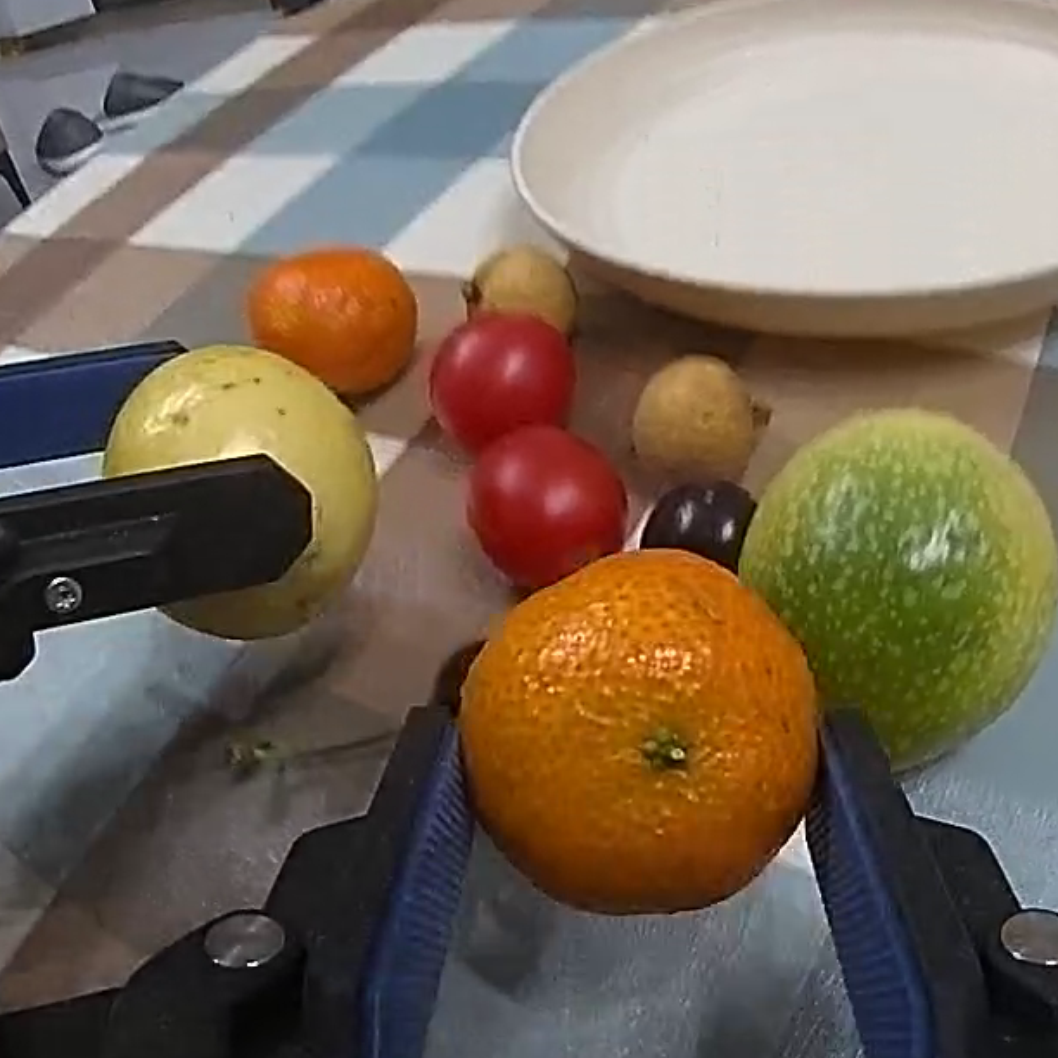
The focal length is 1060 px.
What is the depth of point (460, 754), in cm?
12.0
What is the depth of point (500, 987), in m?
0.160
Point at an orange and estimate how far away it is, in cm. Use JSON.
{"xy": [640, 728], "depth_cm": 11.1}
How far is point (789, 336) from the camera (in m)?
0.269
